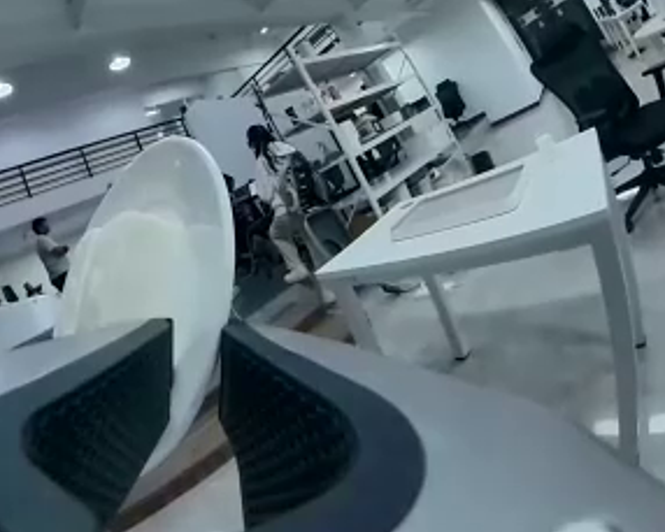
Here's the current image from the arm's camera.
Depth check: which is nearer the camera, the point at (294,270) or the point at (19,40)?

point at (19,40)

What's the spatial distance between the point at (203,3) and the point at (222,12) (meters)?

0.20

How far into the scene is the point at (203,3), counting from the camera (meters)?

2.32

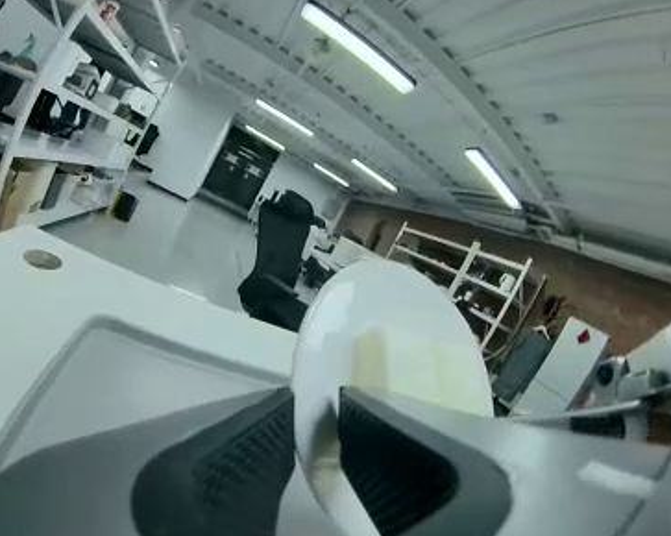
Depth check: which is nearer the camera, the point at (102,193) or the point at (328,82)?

point at (102,193)

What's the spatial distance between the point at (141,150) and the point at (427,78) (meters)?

4.74

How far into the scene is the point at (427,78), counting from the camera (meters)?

2.28

